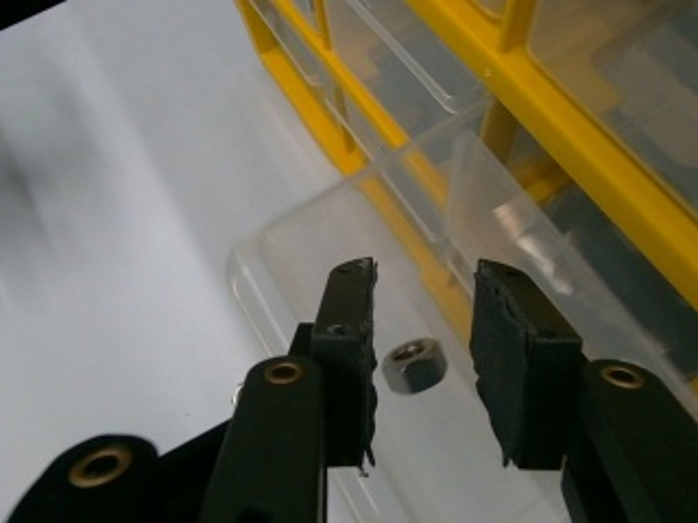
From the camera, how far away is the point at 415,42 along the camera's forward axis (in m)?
0.16

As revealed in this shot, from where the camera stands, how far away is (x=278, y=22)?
299 mm

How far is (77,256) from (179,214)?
0.08 m

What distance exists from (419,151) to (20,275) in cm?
35.5

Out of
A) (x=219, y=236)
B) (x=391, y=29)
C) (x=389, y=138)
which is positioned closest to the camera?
(x=391, y=29)

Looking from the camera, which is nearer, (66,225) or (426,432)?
(426,432)

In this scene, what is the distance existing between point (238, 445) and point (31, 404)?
1.151 feet

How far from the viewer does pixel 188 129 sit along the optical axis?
40.1 centimetres

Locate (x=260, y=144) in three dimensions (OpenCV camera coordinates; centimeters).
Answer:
(-7.0, -9.4, 38.6)

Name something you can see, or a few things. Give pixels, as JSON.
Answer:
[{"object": "steel nut", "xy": [413, 365]}]

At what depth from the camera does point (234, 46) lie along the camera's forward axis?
1.404 ft

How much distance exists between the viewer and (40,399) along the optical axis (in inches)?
13.10

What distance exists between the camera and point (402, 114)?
22.0 cm

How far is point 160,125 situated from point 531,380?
0.41 meters

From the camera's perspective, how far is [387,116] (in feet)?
0.77

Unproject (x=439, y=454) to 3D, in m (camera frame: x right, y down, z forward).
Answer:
(0.055, 0.118, 0.286)

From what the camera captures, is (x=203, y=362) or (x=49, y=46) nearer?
(x=203, y=362)

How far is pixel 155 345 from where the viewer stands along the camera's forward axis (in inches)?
13.24
